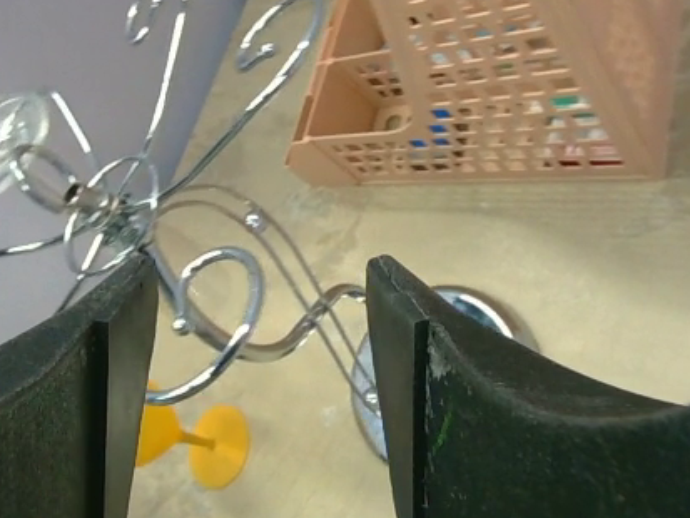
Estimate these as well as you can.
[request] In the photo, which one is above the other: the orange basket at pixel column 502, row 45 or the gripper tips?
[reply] the orange basket at pixel column 502, row 45
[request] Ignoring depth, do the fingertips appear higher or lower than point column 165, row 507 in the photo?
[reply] higher
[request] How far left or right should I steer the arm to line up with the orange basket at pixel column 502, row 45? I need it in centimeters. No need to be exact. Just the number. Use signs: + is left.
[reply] -13
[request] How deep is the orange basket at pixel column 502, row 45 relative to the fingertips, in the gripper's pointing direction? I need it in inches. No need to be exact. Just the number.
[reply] 9
